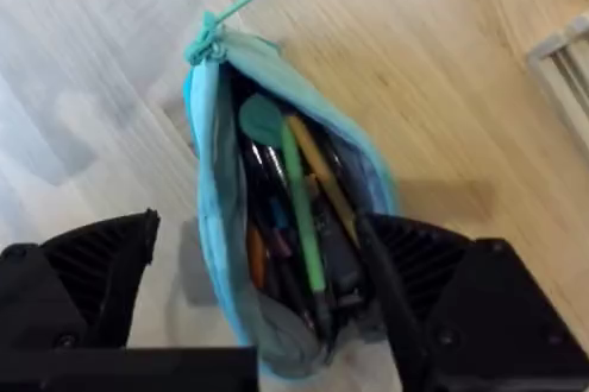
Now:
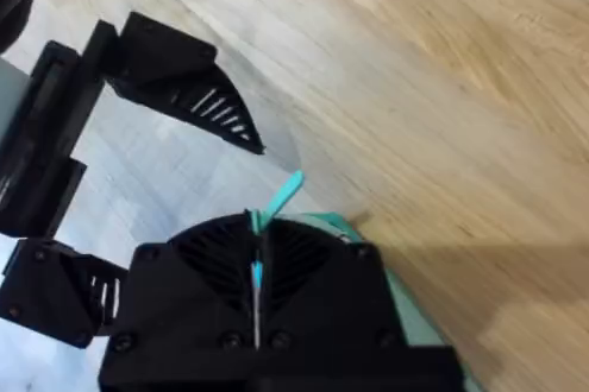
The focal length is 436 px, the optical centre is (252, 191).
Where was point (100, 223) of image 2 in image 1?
[14, 19]
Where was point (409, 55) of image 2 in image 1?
out of view
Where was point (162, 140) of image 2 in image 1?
out of view
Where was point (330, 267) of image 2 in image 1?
on the gripper
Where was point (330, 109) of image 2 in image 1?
out of view
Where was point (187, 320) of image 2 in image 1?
on the gripper
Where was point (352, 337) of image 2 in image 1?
on the gripper
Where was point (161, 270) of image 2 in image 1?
on the gripper
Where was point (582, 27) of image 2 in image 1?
out of view
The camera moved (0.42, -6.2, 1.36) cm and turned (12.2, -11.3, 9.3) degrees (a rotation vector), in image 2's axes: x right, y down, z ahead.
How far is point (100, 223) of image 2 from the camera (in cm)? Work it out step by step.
Same point in image 1: (14, 19)
Lens distortion: small
With the camera's turn undone = (14, 19) rotated by (-12.2, 11.3, -9.3) degrees = (110, 157)
Disparity in y = 157 - 223 = -66 px
Pixels from centre = 157 - 191 = -34 px
Depth = (focal length · move down - pixels from centre · move ahead) / disparity = (436 · (-6.2) - (-34) · 1.36) / (-66) = (-2703.2 - (-46.24)) / (-66) = -2656.96 / (-66) = 40.3 cm
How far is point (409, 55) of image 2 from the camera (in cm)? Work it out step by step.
Same point in image 1: out of view, so can't triangulate
Estimated depth ≈ 33.4 cm
